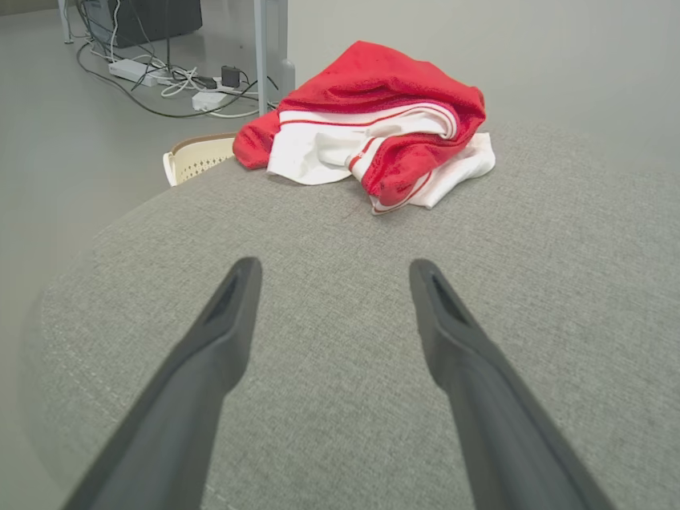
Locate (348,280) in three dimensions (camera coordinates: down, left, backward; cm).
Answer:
(1.4, -0.5, -21.6)

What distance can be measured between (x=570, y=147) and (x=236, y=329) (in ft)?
1.25

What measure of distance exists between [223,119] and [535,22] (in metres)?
1.05

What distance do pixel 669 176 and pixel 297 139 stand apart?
1.062 feet

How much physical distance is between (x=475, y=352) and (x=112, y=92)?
71.25 inches

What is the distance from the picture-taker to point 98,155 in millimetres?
1182

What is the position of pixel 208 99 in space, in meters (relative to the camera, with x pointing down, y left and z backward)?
(-0.583, 0.491, -1.460)

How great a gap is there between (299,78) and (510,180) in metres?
0.79

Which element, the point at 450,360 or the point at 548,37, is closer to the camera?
the point at 450,360

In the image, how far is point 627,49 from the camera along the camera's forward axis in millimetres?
566

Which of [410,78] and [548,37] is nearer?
[410,78]

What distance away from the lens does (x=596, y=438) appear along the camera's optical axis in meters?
0.16

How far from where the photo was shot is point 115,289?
21.6 cm

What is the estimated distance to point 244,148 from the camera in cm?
31.5

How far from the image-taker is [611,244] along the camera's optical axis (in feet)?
0.79

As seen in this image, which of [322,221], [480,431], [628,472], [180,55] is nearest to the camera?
[480,431]

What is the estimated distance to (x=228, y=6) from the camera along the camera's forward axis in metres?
2.34

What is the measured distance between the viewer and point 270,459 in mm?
156

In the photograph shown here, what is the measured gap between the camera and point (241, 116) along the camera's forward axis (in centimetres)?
138.5

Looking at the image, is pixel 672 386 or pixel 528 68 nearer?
pixel 672 386

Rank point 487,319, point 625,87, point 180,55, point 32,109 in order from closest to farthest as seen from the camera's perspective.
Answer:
1. point 487,319
2. point 625,87
3. point 32,109
4. point 180,55

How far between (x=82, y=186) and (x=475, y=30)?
3.404 feet

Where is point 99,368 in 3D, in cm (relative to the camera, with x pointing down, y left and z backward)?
(5.2, 11.1, -18.3)
